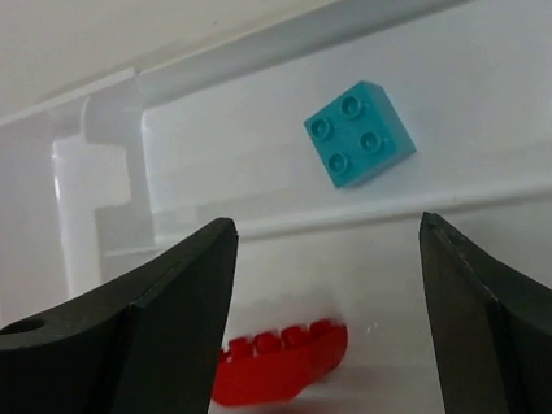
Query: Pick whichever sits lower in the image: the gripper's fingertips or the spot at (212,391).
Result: The spot at (212,391) is lower in the image.
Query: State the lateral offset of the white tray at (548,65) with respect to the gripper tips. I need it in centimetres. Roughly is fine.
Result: Approximately 8 cm right.
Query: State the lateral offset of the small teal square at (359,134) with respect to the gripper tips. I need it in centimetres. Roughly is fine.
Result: Approximately 1 cm right.
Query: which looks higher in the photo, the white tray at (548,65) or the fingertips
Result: In the photo, the white tray at (548,65) appears higher than the fingertips.
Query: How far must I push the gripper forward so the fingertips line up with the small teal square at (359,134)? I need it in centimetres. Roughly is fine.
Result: Roughly 5 cm ahead of the tips.
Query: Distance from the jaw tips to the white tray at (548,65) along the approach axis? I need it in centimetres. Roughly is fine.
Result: It's 6 cm.
